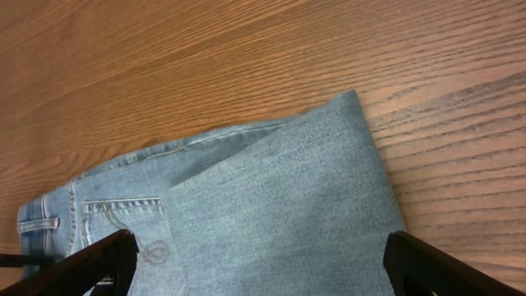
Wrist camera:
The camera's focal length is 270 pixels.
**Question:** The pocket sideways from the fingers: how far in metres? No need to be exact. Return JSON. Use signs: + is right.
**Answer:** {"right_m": -0.13}

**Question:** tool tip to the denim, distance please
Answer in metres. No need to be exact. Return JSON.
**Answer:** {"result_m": 0.13}

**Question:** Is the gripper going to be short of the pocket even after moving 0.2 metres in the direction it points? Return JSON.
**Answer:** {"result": false}

